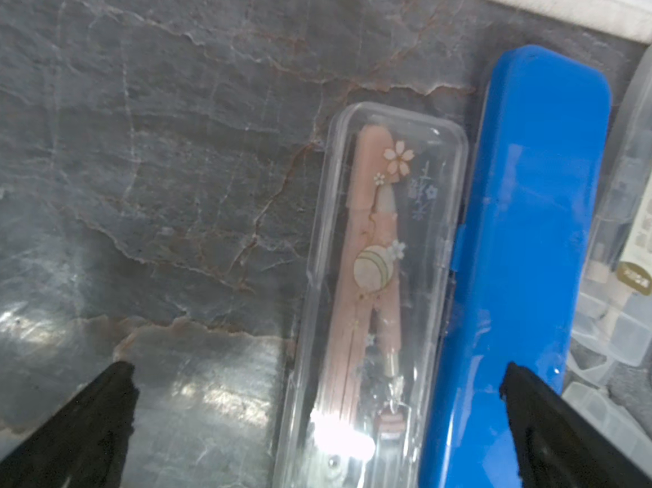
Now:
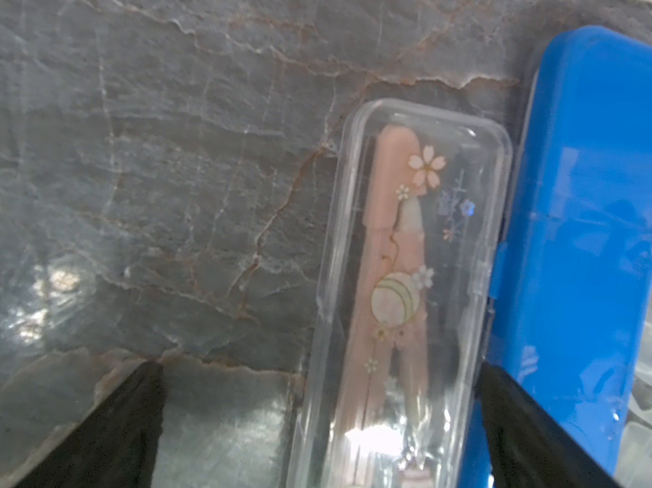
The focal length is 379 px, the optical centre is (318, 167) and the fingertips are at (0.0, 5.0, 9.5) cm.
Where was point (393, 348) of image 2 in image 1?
[371, 309]
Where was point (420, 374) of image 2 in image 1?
[394, 332]
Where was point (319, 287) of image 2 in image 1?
[308, 263]
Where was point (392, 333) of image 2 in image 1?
[371, 297]
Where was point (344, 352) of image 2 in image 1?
[331, 313]
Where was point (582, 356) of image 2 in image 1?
[528, 321]
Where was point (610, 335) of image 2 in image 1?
[550, 303]
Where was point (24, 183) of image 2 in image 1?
[56, 170]
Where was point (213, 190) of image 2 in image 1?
[218, 179]
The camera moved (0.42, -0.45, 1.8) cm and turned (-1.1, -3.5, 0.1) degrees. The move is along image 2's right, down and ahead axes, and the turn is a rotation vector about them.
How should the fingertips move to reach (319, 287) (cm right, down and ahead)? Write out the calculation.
In image 1: (308, 263)
Lens distortion: small
Without the rotation = (308, 263) rotated by (1.1, 3.5, -0.1) degrees = (331, 255)
Disparity in y = 255 - 287 = -32 px
Pixels from centre = 255 - 167 = 88 px
Depth = (focal length * move down - pixels from centre * move ahead) / disparity = (379 * (-0.45) - 88 * 1.8) / (-32) = (-170.55 - 158.4) / (-32) = -328.95 / (-32) = 10.3 cm
Right of the camera ≈ 0.0 cm
Down from the camera ≈ 3.1 cm
Offset = (right, down, depth) - fingertips = (0.0, 3.1, 10.3) - (0.0, 5.0, 9.5) = (0.0, -1.9, 0.8) cm
Is that point where the fingertips would close? no
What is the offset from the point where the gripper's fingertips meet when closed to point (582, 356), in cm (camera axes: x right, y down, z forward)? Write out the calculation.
In image 1: (528, 321)
Lens distortion: small
Without the rotation = (528, 321) rotated by (1.1, 3.5, -0.1) degrees = (558, 318)
Disparity in y = 318 - 356 = -38 px
Pixels from centre = 318 - 167 = 151 px
Depth = (focal length * move down - pixels from centre * move ahead) / disparity = (379 * (-0.45) - 151 * 1.8) / (-38) = (-170.55 - 271.8) / (-38) = -442.35 / (-38) = 11.6 cm
Right of the camera ≈ 8.1 cm
Down from the camera ≈ 5.5 cm
Offset = (right, down, depth) - fingertips = (8.1, 5.5, 11.6) - (0.0, 5.0, 9.5) = (8.1, 0.5, 2.1) cm
Is that point where the fingertips would close? no
